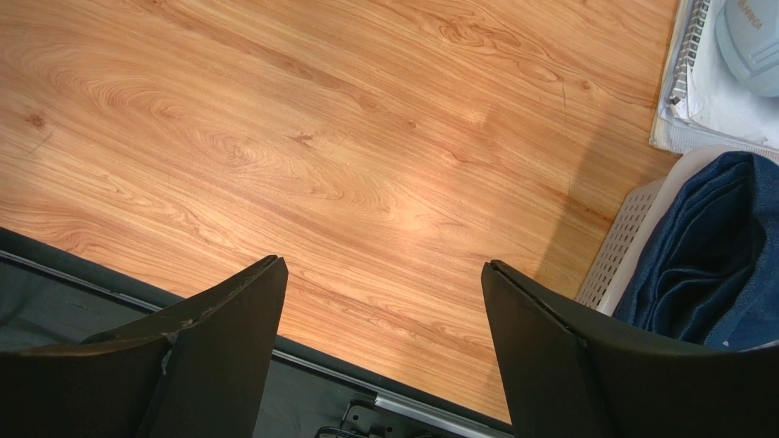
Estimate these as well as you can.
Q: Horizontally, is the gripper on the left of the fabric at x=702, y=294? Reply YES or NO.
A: YES.
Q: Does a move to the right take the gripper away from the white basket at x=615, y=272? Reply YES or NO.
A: NO.
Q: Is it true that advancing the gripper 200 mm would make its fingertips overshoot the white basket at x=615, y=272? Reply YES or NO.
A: YES.
